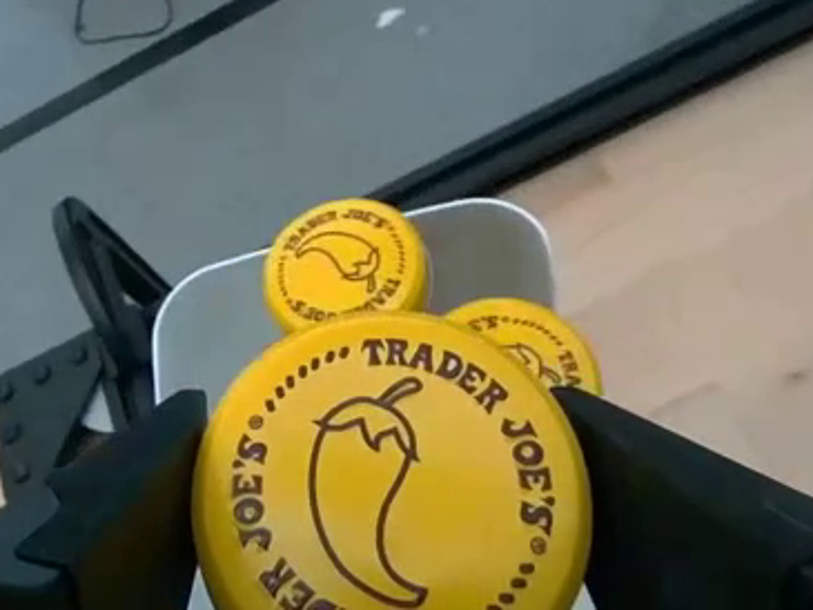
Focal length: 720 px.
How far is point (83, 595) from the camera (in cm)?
6.3
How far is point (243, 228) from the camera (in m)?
1.347
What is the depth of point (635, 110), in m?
0.308
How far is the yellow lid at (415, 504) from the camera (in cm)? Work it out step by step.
Real span ~ 4.6 cm
Edge pixels: (192, 504), (589, 504)
Span in the image = 589 - 192 = 397 px
Depth = focal length * real span / span in the image = 720 * 4.6 / 397 = 8.3 cm
